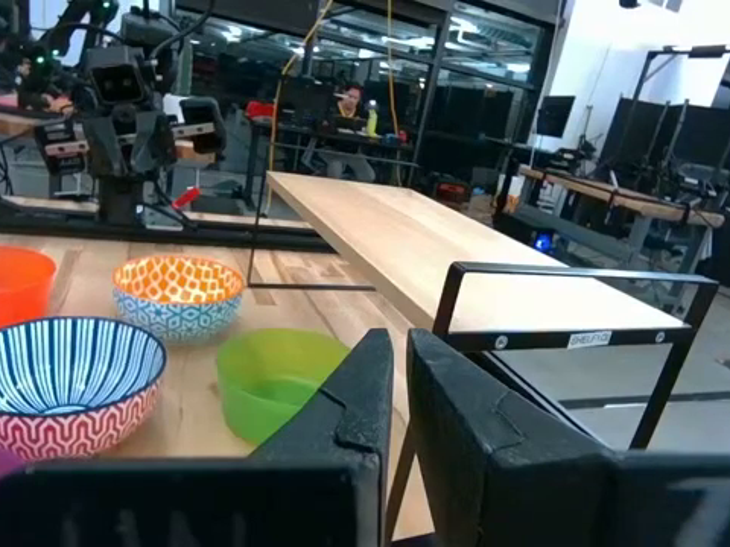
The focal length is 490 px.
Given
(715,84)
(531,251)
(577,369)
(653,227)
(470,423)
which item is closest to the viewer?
(470,423)

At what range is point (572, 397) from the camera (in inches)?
89.33

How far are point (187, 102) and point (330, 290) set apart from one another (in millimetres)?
285

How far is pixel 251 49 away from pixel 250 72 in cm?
18.2

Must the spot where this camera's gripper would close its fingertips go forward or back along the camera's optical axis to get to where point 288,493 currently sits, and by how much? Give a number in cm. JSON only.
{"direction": "back", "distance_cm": 7.4}

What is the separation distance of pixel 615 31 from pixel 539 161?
1732mm

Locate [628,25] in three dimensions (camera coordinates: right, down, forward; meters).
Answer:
(2.407, -2.266, 4.497)

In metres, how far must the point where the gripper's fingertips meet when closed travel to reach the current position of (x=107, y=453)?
0.278

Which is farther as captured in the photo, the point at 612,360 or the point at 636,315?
the point at 612,360

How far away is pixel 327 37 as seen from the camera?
432.3 centimetres

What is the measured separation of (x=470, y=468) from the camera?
66mm

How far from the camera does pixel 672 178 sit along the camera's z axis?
3.316m

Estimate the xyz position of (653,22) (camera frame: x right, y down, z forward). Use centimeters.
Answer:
(261.3, -228.0, 446.9)

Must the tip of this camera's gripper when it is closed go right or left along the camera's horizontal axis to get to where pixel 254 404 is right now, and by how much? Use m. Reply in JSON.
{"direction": "left", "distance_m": 0.082}

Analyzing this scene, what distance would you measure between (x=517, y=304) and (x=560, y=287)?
0.176ft

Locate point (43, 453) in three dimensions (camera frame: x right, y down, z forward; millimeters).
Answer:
(-175, 98, 265)

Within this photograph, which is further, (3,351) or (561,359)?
(561,359)

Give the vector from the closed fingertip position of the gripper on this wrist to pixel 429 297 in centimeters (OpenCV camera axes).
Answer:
(2.7, -0.5, 17.0)

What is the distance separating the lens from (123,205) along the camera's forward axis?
0.677m

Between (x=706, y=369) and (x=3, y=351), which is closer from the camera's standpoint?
(x=3, y=351)

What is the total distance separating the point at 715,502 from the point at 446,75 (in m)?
5.051

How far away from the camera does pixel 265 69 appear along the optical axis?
4.205 meters

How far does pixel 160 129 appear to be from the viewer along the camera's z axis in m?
0.507

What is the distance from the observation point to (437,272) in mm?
328

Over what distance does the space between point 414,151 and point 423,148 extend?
20.4 cm

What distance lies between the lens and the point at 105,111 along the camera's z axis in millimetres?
494

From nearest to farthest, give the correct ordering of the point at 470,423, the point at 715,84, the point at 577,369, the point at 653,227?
the point at 470,423 < the point at 577,369 < the point at 653,227 < the point at 715,84
